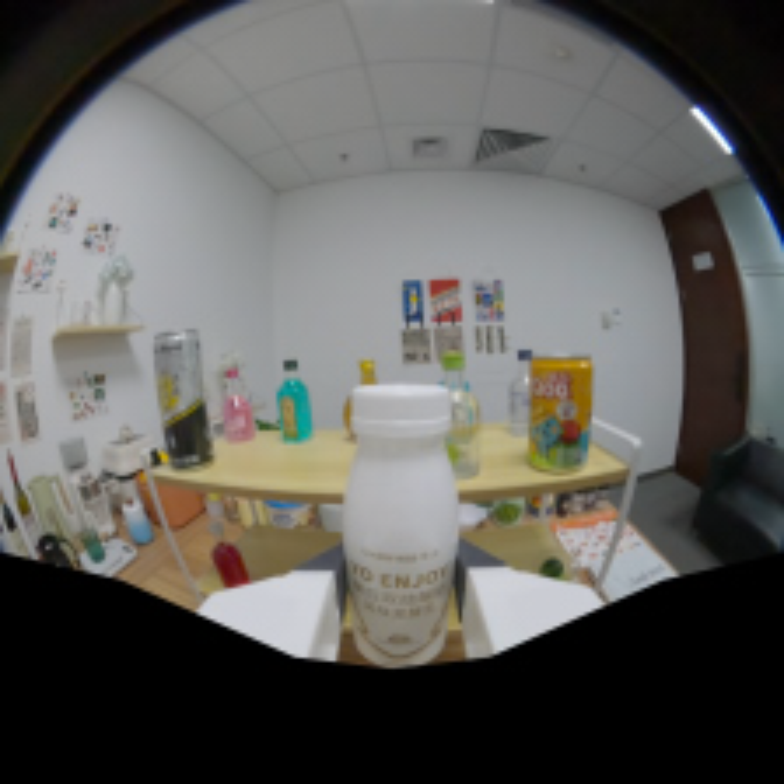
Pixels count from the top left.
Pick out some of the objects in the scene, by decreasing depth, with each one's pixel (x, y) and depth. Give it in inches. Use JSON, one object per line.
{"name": "clear plastic bottle", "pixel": [239, 425], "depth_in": 14.3}
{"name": "teal liquid bottle", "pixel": [292, 400], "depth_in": 13.7}
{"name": "yellow bottle", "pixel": [369, 376], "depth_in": 13.5}
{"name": "clear plastic bottle", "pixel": [519, 397], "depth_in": 12.4}
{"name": "red bottle", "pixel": [225, 558], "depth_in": 10.8}
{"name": "black beverage can", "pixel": [176, 355], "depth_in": 9.4}
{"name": "clear bottle green cap", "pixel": [449, 358], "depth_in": 8.9}
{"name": "clear plastic bottle", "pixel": [463, 435], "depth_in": 8.7}
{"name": "orange beverage can", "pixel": [561, 383], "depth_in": 7.9}

